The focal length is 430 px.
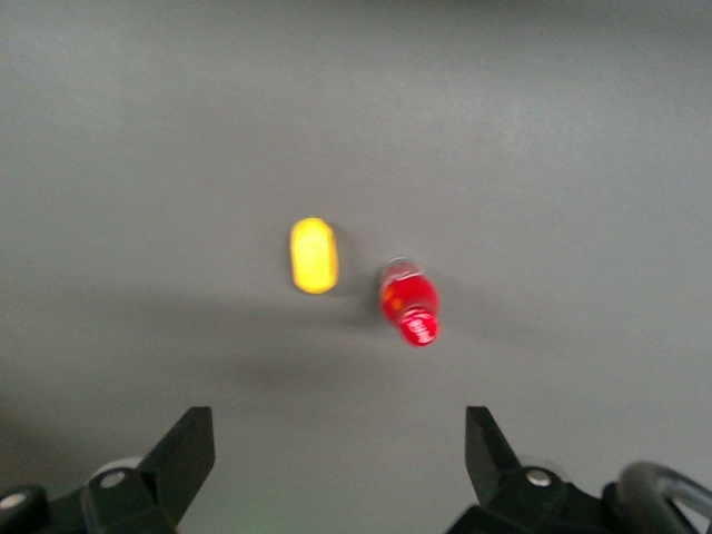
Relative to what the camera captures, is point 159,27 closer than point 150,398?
Yes

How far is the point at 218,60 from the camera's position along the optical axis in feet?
1.462

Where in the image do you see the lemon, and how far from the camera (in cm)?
(314, 255), 43.0 cm

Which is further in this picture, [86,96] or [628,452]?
[628,452]

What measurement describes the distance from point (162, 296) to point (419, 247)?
0.298m

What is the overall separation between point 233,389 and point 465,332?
0.928ft

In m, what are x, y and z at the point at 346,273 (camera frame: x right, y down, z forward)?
(-0.016, 0.006, 0.484)

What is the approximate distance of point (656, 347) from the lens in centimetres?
50.5

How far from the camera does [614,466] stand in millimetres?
534

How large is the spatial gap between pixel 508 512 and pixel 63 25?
57.3 centimetres

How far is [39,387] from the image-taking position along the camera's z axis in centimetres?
50.7

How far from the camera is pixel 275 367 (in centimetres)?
50.4

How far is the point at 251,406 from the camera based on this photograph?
51.3 centimetres

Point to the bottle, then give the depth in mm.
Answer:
(409, 300), 343 mm

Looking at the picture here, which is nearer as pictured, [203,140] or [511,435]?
[203,140]

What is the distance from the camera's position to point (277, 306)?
0.491 m

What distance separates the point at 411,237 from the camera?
1.565ft

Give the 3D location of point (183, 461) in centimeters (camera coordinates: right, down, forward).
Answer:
(-4.9, 5.4, 11.8)

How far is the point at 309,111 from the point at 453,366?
1.083 ft
